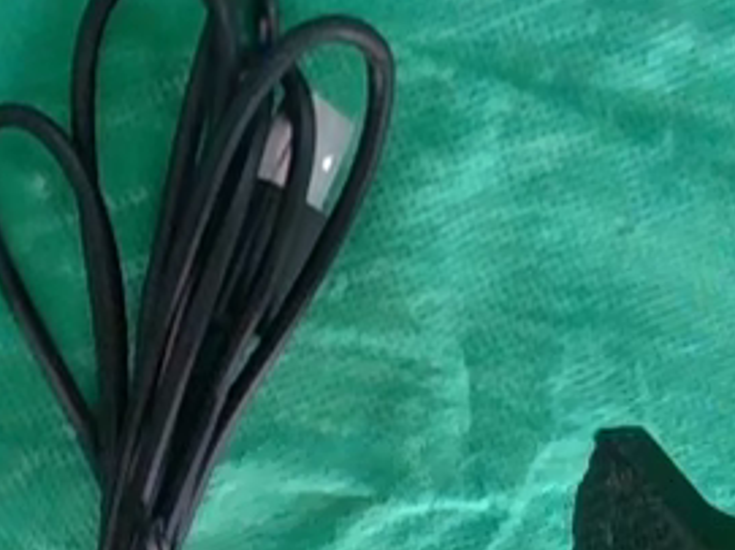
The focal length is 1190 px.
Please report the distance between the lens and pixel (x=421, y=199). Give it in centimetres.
16.0 cm

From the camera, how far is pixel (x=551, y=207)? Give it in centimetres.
16.6 cm

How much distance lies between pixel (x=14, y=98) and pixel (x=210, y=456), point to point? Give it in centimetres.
5.2 cm

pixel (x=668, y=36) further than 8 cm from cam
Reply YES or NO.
YES

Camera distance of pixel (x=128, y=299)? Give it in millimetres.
152 mm

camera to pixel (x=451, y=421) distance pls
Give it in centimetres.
16.7 cm

